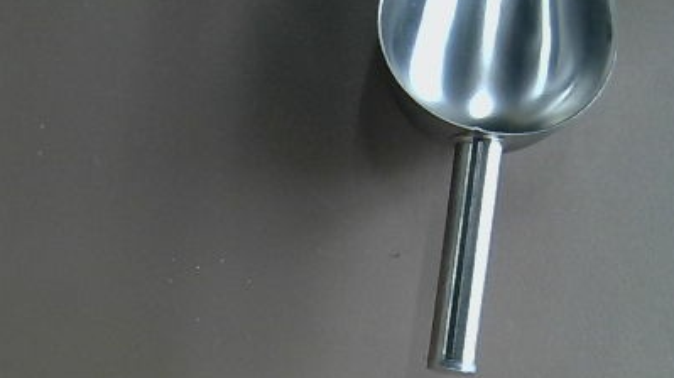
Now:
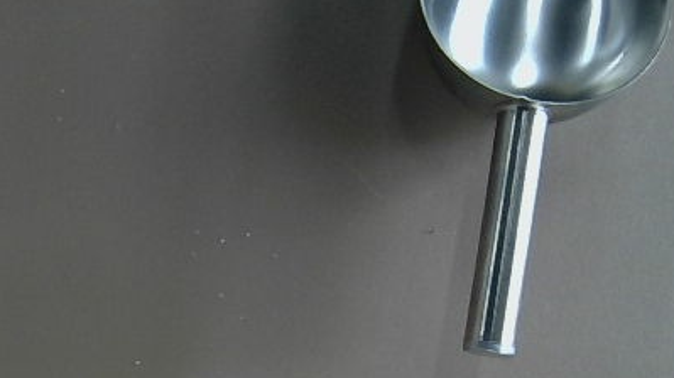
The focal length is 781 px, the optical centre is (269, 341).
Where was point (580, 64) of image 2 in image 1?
[532, 96]
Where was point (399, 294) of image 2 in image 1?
[368, 315]
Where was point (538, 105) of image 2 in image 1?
[492, 136]
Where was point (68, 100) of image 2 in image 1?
[47, 135]
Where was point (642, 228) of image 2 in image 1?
[598, 249]
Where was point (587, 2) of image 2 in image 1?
[538, 37]
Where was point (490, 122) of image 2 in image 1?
[449, 151]
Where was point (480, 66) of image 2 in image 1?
[438, 99]
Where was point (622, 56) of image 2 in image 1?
[571, 88]
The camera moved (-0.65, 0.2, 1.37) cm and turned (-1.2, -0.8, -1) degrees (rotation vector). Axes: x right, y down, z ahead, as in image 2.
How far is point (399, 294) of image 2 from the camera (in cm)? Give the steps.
Match in image 1: (368, 315)
Lens distortion: small
Without the rotation = (368, 315) rotated by (1.2, 0.8, 1) degrees = (380, 300)
Parallax in x = 380 − 399 = -19 px
Pixels from centre = 380 − 269 = 111 px
Depth = (focal length × move right − pixels from centre × move ahead) ÷ parallax = (781 × (-0.65) − 111 × 1.37) ÷ (-19) = (-507.65 − 152.07) ÷ (-19) = -659.72 ÷ (-19) = 34.7 cm
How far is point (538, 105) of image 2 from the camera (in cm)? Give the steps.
Match in image 1: (492, 136)
Lens distortion: small
Without the rotation = (492, 136) rotated by (1.2, 0.8, 1) degrees = (509, 122)
Parallax in x = 509 − 538 = -29 px
Pixels from centre = 509 − 269 = 240 px
Depth = (focal length × move right − pixels from centre × move ahead) ÷ parallax = (781 × (-0.65) − 240 × 1.37) ÷ (-29) = (-507.65 − 328.8) ÷ (-29) = -836.45 ÷ (-29) = 28.8 cm
